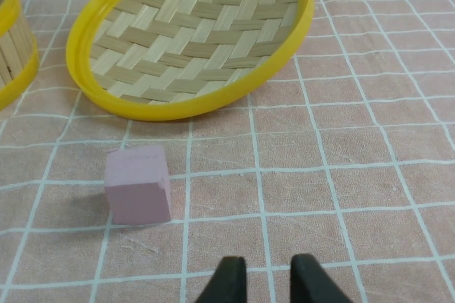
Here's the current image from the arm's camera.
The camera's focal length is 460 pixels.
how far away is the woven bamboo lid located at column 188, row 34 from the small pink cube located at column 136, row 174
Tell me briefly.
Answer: I get 20.6 centimetres.
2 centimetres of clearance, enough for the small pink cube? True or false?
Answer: false
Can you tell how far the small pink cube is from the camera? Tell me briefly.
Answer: Maybe 26.4 centimetres.
